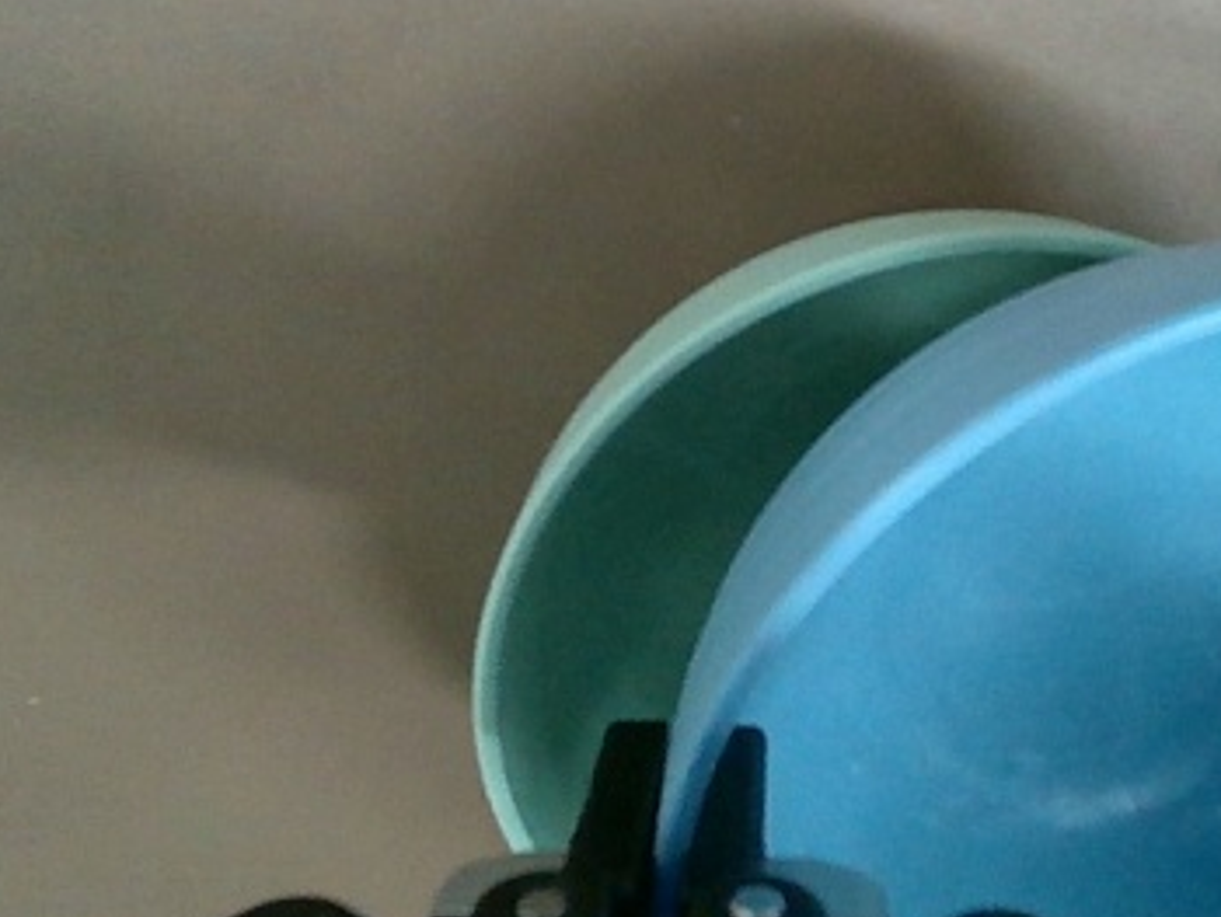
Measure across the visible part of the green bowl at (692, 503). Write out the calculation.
Actual span ≈ 10.1 cm
Edge pixels: (474, 719), (965, 214)
Apparent span = √((965 - 474)² + (719 - 214)²) = 704 px
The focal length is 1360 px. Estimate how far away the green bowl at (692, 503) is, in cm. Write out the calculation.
Depth = focal length · actual span / apparent span = 1360 · 10.1 / 704 = 19.5 cm
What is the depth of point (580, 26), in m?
0.197
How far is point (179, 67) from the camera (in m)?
0.195
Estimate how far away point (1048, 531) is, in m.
0.182
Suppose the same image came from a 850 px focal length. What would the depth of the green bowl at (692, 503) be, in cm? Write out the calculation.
Depth = focal length · actual span / apparent span = 850 · 10.1 / 704 = 12.2 cm
